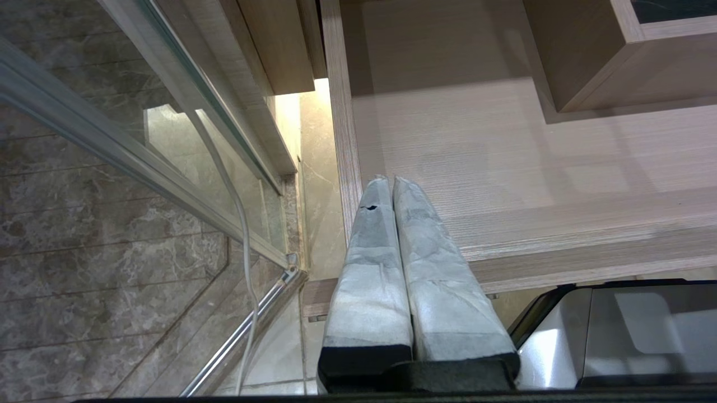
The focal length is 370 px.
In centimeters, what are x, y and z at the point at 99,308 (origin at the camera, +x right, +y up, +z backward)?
(-37.5, -15.0, -52.3)

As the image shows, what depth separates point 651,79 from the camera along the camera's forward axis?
0.341 m

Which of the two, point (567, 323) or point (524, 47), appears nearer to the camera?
point (567, 323)

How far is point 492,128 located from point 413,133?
0.274 ft

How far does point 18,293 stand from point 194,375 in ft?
0.987

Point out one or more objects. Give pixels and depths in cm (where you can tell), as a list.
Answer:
- drawer (504,156): 36.6 cm
- glass panel (140,139)
- thin white cable (242,218)

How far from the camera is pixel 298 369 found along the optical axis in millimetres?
522

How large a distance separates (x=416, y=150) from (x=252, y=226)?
18.9 centimetres

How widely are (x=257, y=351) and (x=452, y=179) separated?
14.83 inches

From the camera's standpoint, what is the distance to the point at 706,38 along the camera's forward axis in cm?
30.0

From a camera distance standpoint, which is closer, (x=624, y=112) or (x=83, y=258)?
(x=624, y=112)

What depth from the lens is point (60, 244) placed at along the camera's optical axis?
21.93 inches

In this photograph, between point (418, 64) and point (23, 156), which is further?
point (23, 156)

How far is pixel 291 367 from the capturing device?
0.522 meters

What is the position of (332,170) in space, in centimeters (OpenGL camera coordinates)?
(-4.2, 6.1, -61.8)

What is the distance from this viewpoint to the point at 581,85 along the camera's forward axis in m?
0.342

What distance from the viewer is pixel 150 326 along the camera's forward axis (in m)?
0.514

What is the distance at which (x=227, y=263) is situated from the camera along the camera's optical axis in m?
0.550
